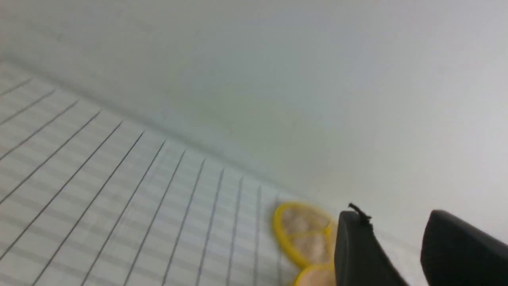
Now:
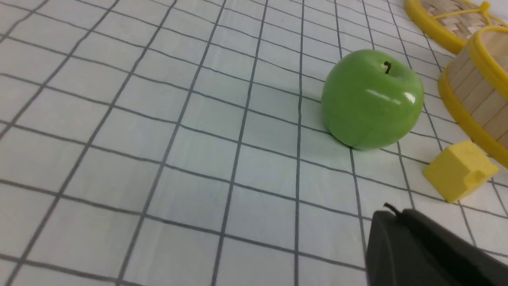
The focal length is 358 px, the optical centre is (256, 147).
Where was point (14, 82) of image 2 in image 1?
out of view
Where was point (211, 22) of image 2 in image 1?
[96, 256]
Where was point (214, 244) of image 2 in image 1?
out of view
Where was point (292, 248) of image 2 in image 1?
out of view
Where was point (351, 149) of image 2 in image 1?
out of view
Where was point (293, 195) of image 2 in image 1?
out of view
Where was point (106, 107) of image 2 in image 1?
out of view
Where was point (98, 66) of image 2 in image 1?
out of view
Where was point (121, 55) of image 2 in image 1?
out of view
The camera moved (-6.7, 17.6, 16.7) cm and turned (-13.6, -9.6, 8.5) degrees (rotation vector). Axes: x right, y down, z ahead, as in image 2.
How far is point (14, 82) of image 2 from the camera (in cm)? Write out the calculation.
Same point in image 1: out of view, so can't triangulate
Depth by eye ≈ 24.0 cm
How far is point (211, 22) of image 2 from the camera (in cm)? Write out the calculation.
Same point in image 1: (96, 256)
Lens distortion: small
Corrected for the turn = (96, 256) rotated by (13.6, 9.6, -8.5) degrees = (179, 180)
Parallax in y = 180 − 22 = 158 px
Pixels from centre = 180 − 147 = 33 px
Depth = (focal length × move down − pixels from centre × move ahead) ÷ parallax = (358 × 17.6 − 33 × 16.7) ÷ 158 = (6300.8 − 551.1) ÷ 158 = 5749.7 ÷ 158 = 36.4 cm
